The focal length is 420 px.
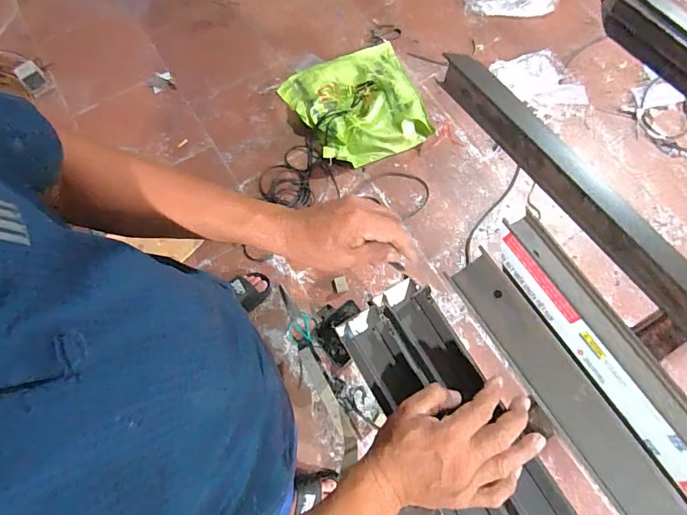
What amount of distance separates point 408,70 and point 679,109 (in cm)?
102.8

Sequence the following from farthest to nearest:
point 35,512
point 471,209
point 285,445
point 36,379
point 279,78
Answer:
point 279,78
point 471,209
point 285,445
point 36,379
point 35,512

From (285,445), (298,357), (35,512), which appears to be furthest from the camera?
(298,357)

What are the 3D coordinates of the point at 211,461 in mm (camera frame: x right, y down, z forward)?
(-103, 160, 330)

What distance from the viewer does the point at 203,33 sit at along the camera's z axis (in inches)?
68.98

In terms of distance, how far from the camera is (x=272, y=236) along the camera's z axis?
0.43m

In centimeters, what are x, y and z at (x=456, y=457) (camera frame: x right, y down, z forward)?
(10.1, 17.9, 37.6)

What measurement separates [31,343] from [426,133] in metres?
1.46

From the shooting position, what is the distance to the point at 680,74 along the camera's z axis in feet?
2.06

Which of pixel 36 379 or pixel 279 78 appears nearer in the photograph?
pixel 36 379

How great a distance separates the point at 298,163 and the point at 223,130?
324 millimetres

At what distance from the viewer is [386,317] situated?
0.48 meters

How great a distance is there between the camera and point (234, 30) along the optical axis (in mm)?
1760

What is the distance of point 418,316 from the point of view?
47.5cm

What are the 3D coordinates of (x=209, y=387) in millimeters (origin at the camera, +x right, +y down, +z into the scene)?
(-104, 101, 326)

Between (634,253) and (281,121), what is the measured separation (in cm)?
130.1

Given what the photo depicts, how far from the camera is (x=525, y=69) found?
1.62m

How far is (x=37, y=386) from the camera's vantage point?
0.22 metres

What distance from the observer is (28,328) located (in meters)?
0.23

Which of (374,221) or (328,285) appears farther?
(328,285)

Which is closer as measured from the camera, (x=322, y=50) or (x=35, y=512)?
(x=35, y=512)

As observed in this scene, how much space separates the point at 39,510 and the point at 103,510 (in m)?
0.03

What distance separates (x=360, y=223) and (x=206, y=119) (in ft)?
4.54
